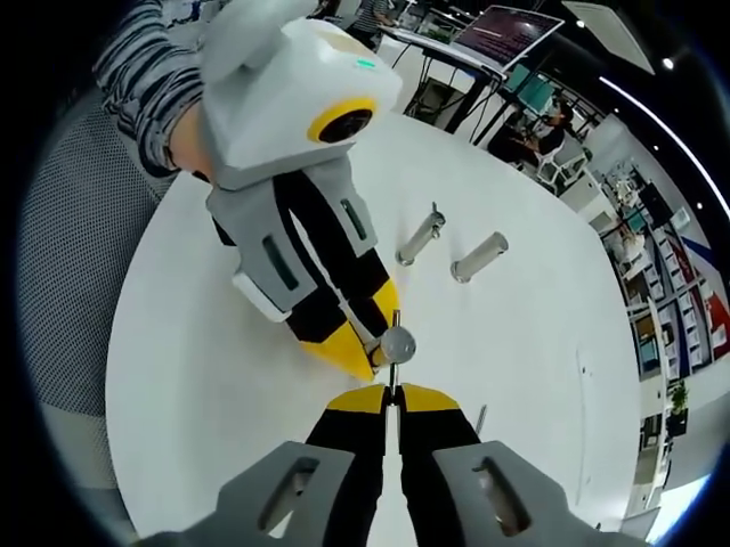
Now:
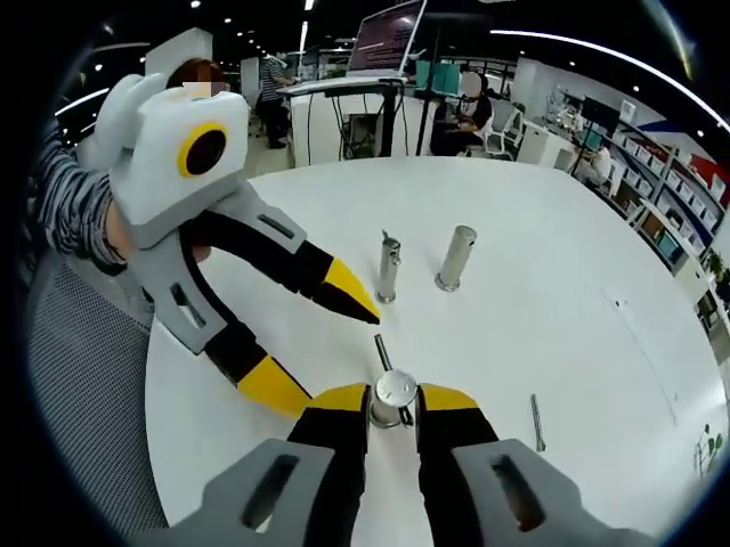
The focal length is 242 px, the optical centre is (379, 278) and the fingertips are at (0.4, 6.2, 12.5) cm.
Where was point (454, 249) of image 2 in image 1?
[483, 249]
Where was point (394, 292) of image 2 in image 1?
[413, 259]
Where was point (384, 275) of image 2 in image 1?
[415, 240]
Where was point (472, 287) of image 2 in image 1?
[479, 289]
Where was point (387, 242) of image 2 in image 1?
[435, 214]
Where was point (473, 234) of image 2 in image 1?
[505, 245]
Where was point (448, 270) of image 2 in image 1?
[466, 264]
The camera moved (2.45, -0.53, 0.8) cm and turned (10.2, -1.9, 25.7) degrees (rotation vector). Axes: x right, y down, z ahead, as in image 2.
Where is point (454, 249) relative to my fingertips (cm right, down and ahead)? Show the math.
Match in image 1: (483, 249)
Lens distortion: too large to triangulate
Depth by eye ≈ 19.9 cm
Right of the camera ≈ 6.4 cm
Down from the camera ≈ -2.5 cm
From the fingertips = (right, down, depth) - fingertips = (6.4, -2.5, 19.9) - (0.4, 6.2, 12.5) = (6.0, -8.7, 7.4) cm
Between the fingers? no
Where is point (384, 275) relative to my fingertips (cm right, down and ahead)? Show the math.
Match in image 1: (415, 240)
Lens distortion: small
Corrected for the turn = (415, 240) rotated by (-10.2, 1.9, -25.7) degrees = (412, 268)
Disparity in x = 412 - 384 = 28 px
Pixels from centre = 412 - 379 = 33 px
Depth = (focal length * move right - pixels from centre * move ahead) / disparity = (242 * 2.45 - 33 * 0.8) / 28 = (592.9 - 26.4) / 28 = 566.5 / 28 = 20.2 cm
Right of the camera = (x - centre x) * depth / focal length = (384 - 379) * 20.2 / 242 = 0.4 cm
Down from the camera = (y - centre y) * depth / focal length = (275 - 278) * 20.2 / 242 = -0.3 cm
From the fingertips = (right, down, depth) - fingertips = (0.4, -0.3, 20.2) - (0.4, 6.2, 12.5) = (0.0, -6.5, 7.7) cm
Between the fingers? no
